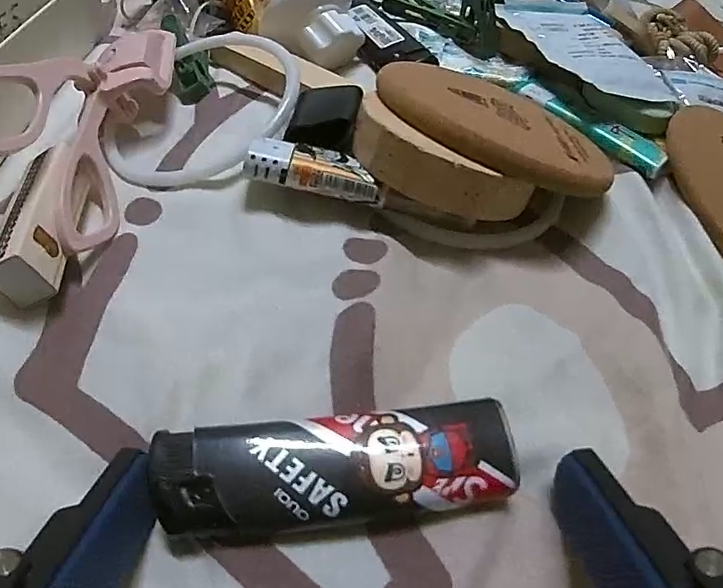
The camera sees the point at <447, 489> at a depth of 4.0 in.
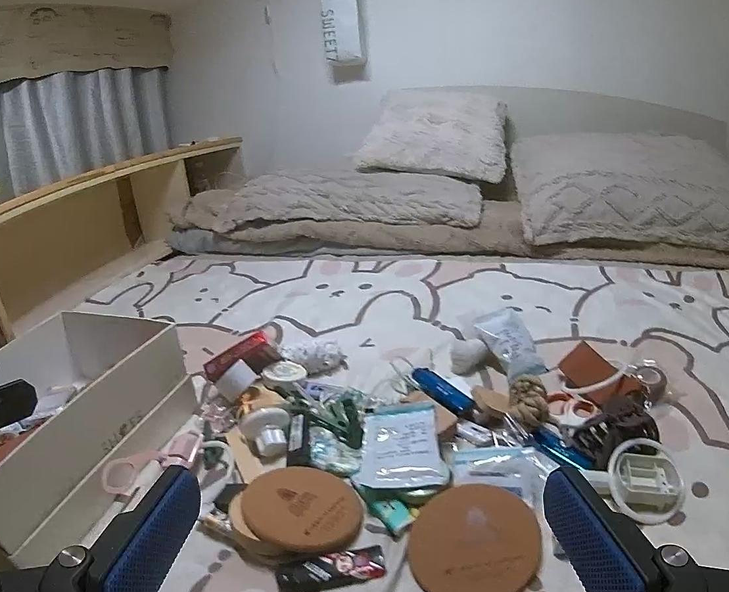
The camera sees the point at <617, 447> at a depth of 11.4 in.
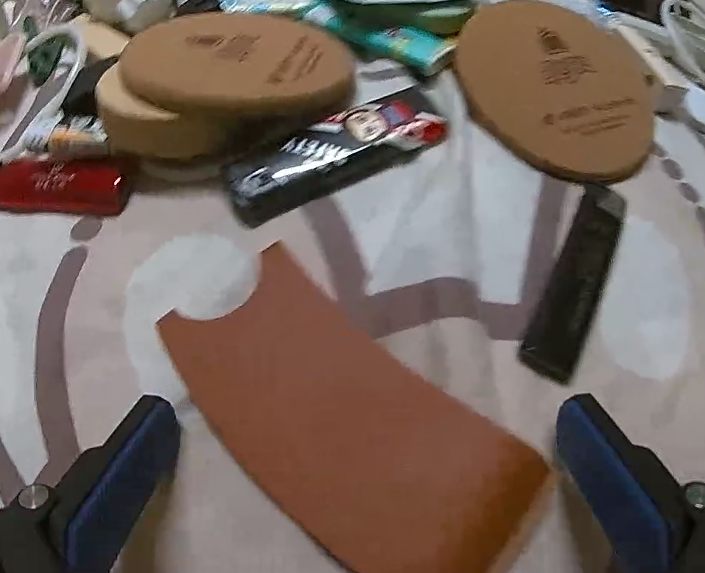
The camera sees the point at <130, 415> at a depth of 3.8 in.
